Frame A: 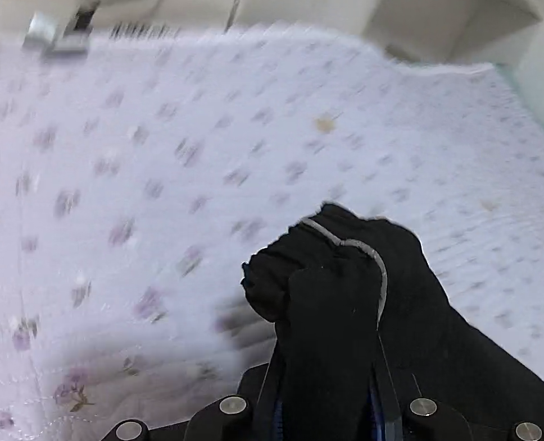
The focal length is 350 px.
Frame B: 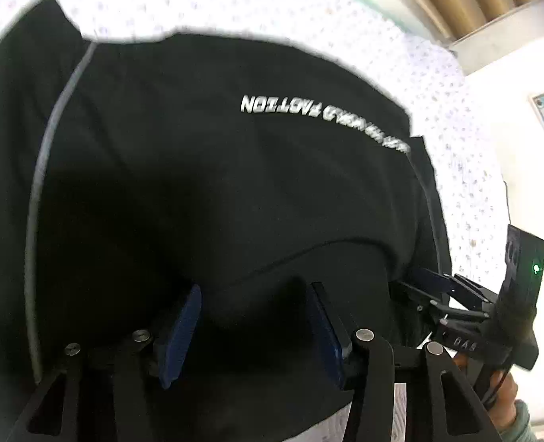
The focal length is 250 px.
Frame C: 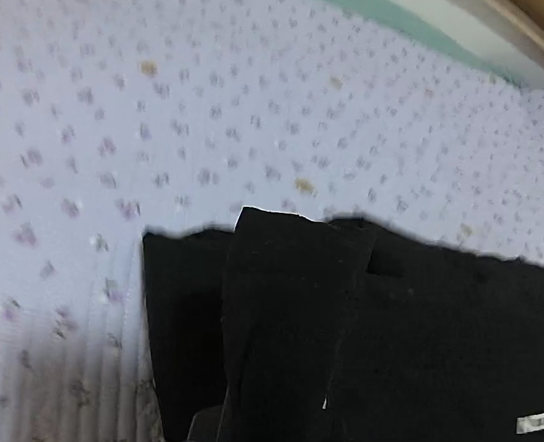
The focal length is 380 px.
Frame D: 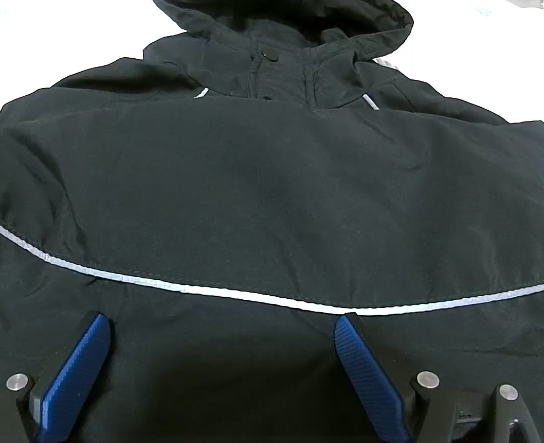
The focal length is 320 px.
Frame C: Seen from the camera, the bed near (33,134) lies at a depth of ten inches.
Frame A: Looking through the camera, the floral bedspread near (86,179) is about eight inches away.
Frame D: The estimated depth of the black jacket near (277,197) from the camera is five inches.
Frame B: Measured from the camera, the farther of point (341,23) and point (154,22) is point (341,23).
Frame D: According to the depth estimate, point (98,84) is seven inches from the camera.
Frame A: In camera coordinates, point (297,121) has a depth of twelve inches.
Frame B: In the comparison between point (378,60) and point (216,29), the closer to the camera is point (216,29).
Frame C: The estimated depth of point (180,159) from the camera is eleven inches.
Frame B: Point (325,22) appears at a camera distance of fourteen inches.
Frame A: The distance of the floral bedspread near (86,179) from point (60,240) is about two inches.
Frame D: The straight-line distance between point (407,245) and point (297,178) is two inches.
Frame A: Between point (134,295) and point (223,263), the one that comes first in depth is point (134,295).
